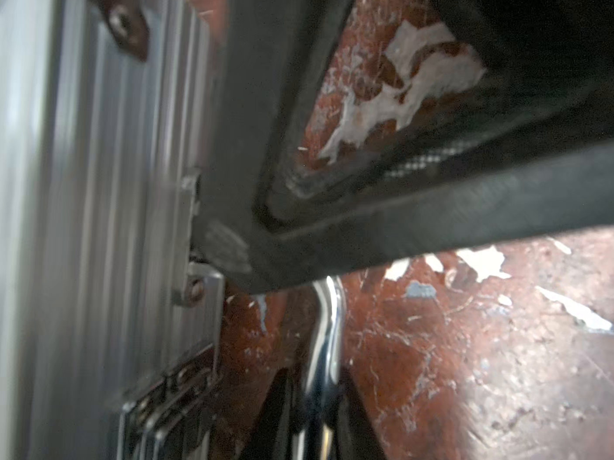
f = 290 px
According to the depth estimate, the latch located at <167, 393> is 7.8 cm from the camera.
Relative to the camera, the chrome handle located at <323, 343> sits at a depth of 8.4 cm.
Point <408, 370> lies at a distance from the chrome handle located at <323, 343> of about 3.1 cm.
